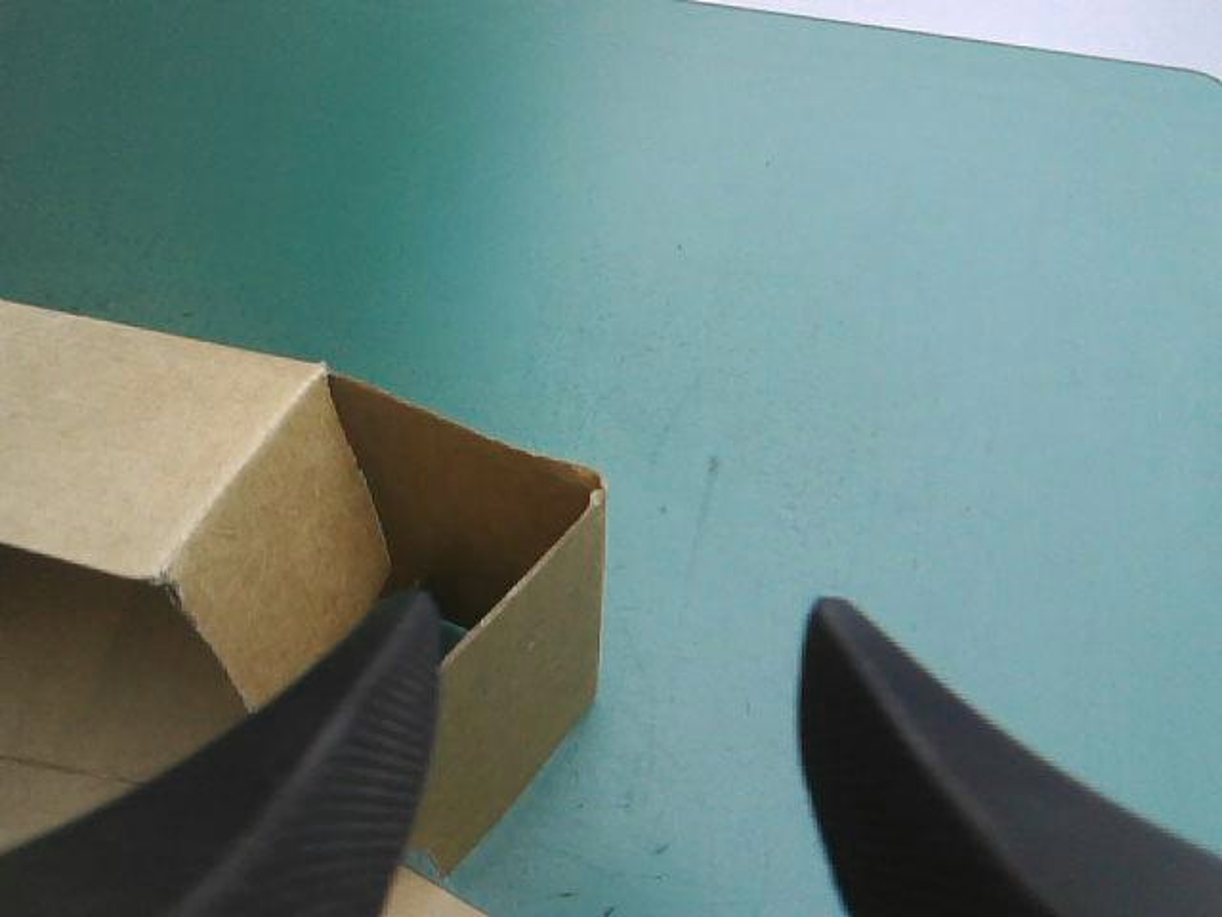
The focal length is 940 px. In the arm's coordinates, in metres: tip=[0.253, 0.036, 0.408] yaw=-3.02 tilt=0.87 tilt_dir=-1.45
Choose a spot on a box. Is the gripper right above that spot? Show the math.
Box: at (214, 505)
Where the gripper would land: (599, 858)
Error right in the image ≈ -0.112 m
Error up in the image ≈ 0.074 m
Image right, in the arm's axes = (cos(yaw), sin(yaw)) = (cos(-3.02), sin(-3.02)) = (-0.993, -0.121)
Image up, in the arm's axes = (-sin(yaw), cos(yaw)) = (0.121, -0.993)
Move = error right × image right + error up × image up = -0.112 × (-0.993, -0.121) + 0.074 × (0.121, -0.993) = (0.120, -0.060) m
Target = tip + move = (0.253, 0.036) + (0.120, -0.060) = (0.373, -0.024) m
Distance to move = √(0.120² + (-0.060)²) = 0.134 m
Lined up (within 0.02 m)? 0.134 ≥ 0.02, so no
